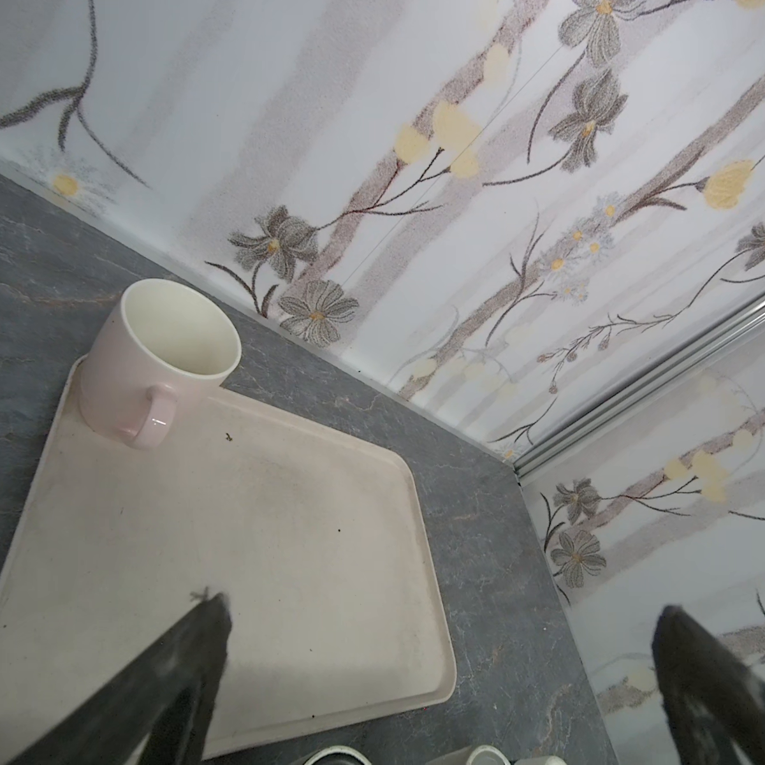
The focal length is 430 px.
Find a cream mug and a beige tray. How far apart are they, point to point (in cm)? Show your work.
Cream mug: at (134, 380), depth ≈ 27.2 cm
Beige tray: at (278, 516), depth ≈ 38.7 cm
Difference across the image ≈ 12.6 cm
Depth difference = 38.7 − 27.2 = 11.5 cm
Total distance = √(difference across the image² + depth difference²) = √(12.6² + 11.5²) = 17.1 cm
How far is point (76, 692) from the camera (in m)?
0.228
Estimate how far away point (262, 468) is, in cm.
40.3
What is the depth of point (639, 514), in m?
0.786
